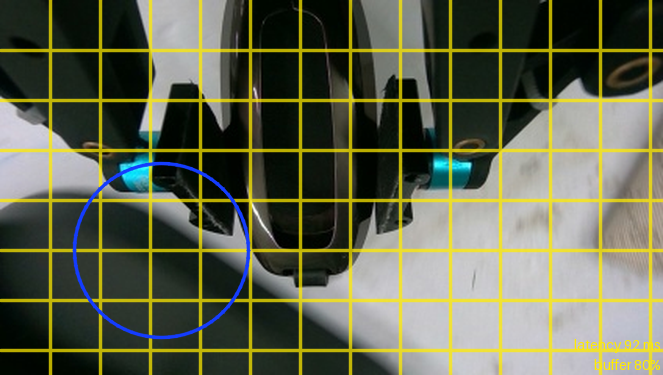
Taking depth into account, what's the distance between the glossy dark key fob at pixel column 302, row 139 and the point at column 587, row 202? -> The distance separating the glossy dark key fob at pixel column 302, row 139 and the point at column 587, row 202 is roughly 5.8 inches.
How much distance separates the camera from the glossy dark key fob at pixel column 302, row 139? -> Judging by eye, the glossy dark key fob at pixel column 302, row 139 is 3.7 inches from the camera.
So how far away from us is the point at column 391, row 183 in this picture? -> Looking through the camera, the point at column 391, row 183 is about 3.3 inches away.
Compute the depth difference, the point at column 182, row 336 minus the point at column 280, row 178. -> Relative to the point at column 280, row 178, the point at column 182, row 336 is further back by 4.5 inches.
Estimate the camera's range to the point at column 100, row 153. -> The estimated depth of the point at column 100, row 153 from the camera is 2.9 inches.
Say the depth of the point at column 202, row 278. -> From where the picture was taken, the point at column 202, row 278 is about 6.4 inches away.
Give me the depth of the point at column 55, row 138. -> In this image, the depth of the point at column 55, row 138 is roughly 6.0 inches.
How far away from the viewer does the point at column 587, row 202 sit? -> Seen from the camera, the point at column 587, row 202 lies at a depth of 6.3 inches.
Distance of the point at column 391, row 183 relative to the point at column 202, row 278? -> The direct distance between the point at column 202, row 278 and the point at column 391, row 183 works out to 4.7 inches.
